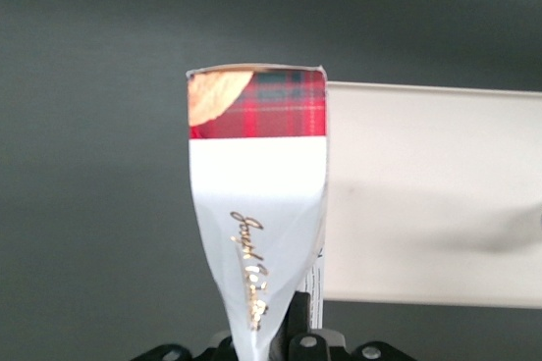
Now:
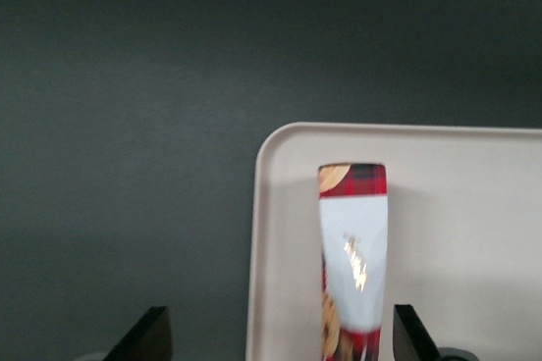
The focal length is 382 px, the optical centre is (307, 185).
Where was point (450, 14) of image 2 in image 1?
[426, 8]
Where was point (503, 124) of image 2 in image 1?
[455, 83]
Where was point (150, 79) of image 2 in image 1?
[222, 47]
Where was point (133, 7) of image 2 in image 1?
out of view
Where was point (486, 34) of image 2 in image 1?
[448, 23]
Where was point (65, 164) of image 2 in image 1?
[162, 107]
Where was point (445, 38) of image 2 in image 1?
[422, 25]
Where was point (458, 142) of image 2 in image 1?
[427, 94]
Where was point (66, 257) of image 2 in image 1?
[168, 171]
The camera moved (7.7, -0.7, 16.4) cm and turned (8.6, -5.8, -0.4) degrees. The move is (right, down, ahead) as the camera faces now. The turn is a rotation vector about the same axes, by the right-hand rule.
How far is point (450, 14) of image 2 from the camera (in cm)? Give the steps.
Same point in image 1: (426, 8)
Lens distortion: small
Corrected for the turn = (426, 8) rotated by (-8.6, 5.8, 0.4) degrees = (463, 70)
Shift in y = 70 − 14 = 56 px
Pixels from centre = 70 − 185 = -115 px
Depth = (focal length × move down − pixels from centre × move ahead) ÷ shift = (382 × (-0.7) − (-115) × 16.4) ÷ 56 = (-267.4 − (-1886)) ÷ 56 = 1618.6 ÷ 56 = 28.9 cm
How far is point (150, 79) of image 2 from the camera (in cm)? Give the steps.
Same point in image 1: (222, 47)
Lens distortion: small
Corrected for the turn = (222, 47) rotated by (-8.6, 5.8, 0.4) degrees = (265, 110)
Shift in x = 265 − 150 = 115 px
Pixels from centre = 265 − 307 = -42 px
Depth = (focal length × move right − pixels from centre × move ahead) ÷ shift = (382 × 7.7 − (-42) × 16.4) ÷ 115 = (2941.4 − (-688.8)) ÷ 115 = 3630.2 ÷ 115 = 31.6 cm
